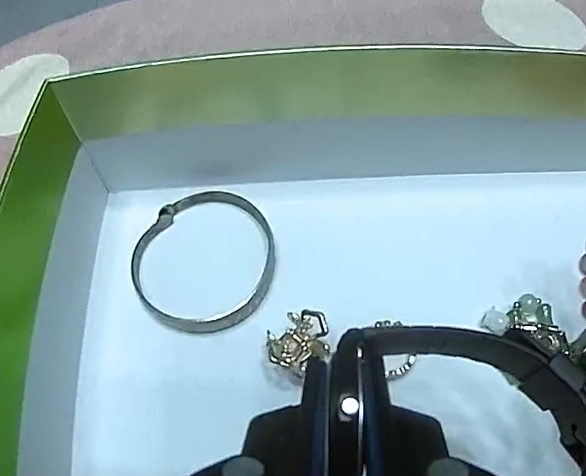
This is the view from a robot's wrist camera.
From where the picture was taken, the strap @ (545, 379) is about 12 cm away.
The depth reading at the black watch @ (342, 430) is 10 cm.
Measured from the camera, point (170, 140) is 20 cm away.
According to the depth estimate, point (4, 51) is 30 cm from the camera.
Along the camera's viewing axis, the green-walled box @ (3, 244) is 14 cm out.
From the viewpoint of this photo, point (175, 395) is 18 cm away.
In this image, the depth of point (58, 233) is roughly 18 cm.
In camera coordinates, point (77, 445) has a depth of 17 cm.
